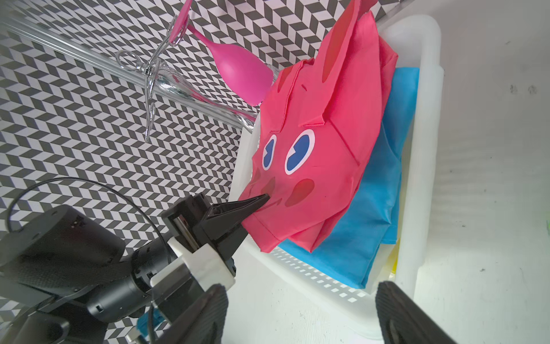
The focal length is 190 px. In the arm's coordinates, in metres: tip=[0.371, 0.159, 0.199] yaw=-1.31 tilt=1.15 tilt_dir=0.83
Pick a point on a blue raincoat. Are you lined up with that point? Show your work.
Blue raincoat: pixel (371, 232)
Going straight down, the gripper lands at: (422, 277)
Error right in the image ~ -0.011 m
Error up in the image ~ 0.037 m
Image right, in the arm's axes = (cos(yaw), sin(yaw)) = (cos(-1.31), sin(-1.31)) = (0.258, -0.966)
Image up, in the arm's axes = (-sin(yaw), cos(yaw)) = (0.966, 0.258)
Move = error right * image right + error up * image up = -0.011 * (0.258, -0.966) + 0.037 * (0.966, 0.258) = (0.033, 0.020) m
New position = tip + move = (0.371, 0.159) + (0.033, 0.020) = (0.404, 0.179) m
Distance to move = sqrt(0.033**2 + 0.020**2) = 0.039 m
Lined up (within 0.02 m)? 0.039 >= 0.02, so no
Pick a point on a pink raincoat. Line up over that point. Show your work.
Pink raincoat: pixel (321, 149)
Going straight down, the gripper lands at: (422, 277)
Error right in the image ~ -0.012 m
Error up in the image ~ 0.097 m
Image right, in the arm's axes = (cos(yaw), sin(yaw)) = (cos(-1.31), sin(-1.31)) = (0.258, -0.966)
Image up, in the arm's axes = (-sin(yaw), cos(yaw)) = (0.966, 0.258)
Move = error right * image right + error up * image up = -0.012 * (0.258, -0.966) + 0.097 * (0.966, 0.258) = (0.091, 0.037) m
New position = tip + move = (0.371, 0.159) + (0.091, 0.037) = (0.462, 0.196) m
Distance to move = sqrt(0.091**2 + 0.037**2) = 0.098 m
Lined up already (within 0.02 m)? 0.098 >= 0.02, so no
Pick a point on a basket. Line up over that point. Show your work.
Basket: pixel (428, 119)
Going straight down, the gripper lands at: (422, 277)
Error right in the image ~ 0.060 m
Error up in the image ~ 0.103 m
Image right, in the arm's axes = (cos(yaw), sin(yaw)) = (cos(-1.31), sin(-1.31)) = (0.258, -0.966)
Image up, in the arm's axes = (-sin(yaw), cos(yaw)) = (0.966, 0.258)
Move = error right * image right + error up * image up = 0.060 * (0.258, -0.966) + 0.103 * (0.966, 0.258) = (0.115, -0.031) m
New position = tip + move = (0.371, 0.159) + (0.115, -0.031) = (0.486, 0.128) m
Distance to move = sqrt(0.115**2 + (-0.031)**2) = 0.119 m
Lined up already (within 0.02 m)? 0.119 >= 0.02, so no
